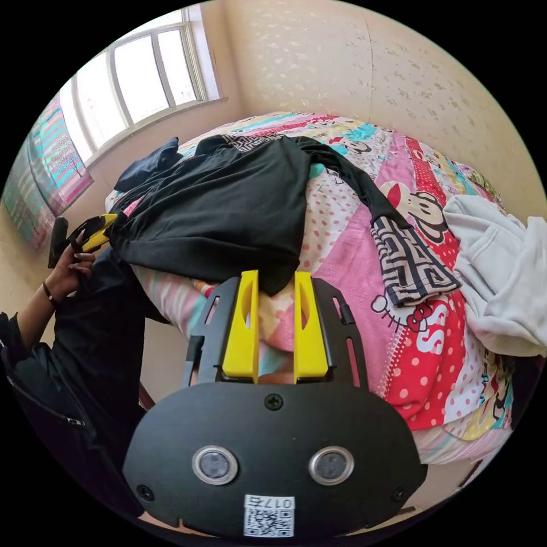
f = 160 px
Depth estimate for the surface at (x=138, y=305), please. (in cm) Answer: approx. 30.0 centimetres
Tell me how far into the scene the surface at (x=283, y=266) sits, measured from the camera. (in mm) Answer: approx. 177 millimetres
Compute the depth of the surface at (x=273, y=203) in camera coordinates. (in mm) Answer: approx. 237 millimetres
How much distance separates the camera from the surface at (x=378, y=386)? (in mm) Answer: approx. 102 millimetres
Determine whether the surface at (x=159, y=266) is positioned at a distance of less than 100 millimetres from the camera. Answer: nope
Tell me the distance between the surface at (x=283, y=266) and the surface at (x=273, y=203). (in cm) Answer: approx. 12.3 centimetres
